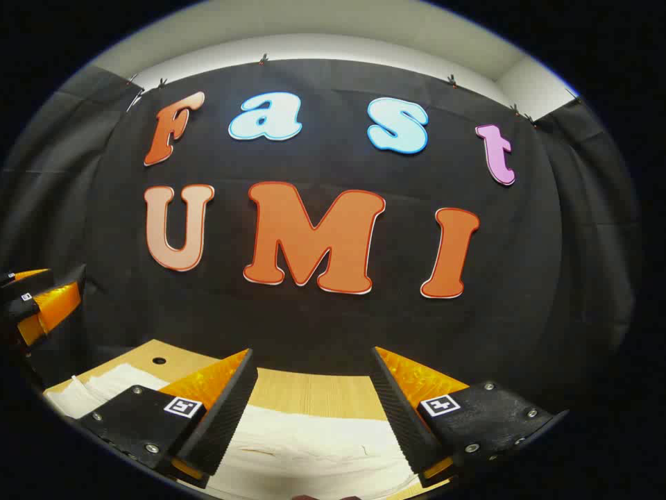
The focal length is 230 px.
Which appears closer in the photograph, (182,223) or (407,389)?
(407,389)

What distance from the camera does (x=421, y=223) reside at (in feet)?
1.871

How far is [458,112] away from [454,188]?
1.056 ft

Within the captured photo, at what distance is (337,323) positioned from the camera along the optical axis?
1.986ft

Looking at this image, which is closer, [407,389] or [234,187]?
[407,389]

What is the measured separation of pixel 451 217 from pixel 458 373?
703 millimetres

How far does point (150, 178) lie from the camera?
1.631ft

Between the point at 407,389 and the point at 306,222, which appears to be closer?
the point at 407,389

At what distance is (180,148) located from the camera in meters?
0.492

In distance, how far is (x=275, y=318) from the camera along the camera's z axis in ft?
1.932

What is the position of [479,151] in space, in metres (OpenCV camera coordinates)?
(0.487, -0.362, 0.540)

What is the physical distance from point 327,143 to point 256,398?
803 millimetres

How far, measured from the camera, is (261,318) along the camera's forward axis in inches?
23.10

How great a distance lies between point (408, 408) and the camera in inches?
2.57

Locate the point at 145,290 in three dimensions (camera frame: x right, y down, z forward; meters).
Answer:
(-0.644, 0.158, 0.555)

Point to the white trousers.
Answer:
(309,444)

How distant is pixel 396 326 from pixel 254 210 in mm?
551

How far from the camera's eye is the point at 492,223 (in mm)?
581

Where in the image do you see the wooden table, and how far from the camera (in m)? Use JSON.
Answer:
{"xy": [309, 392], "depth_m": 0.532}
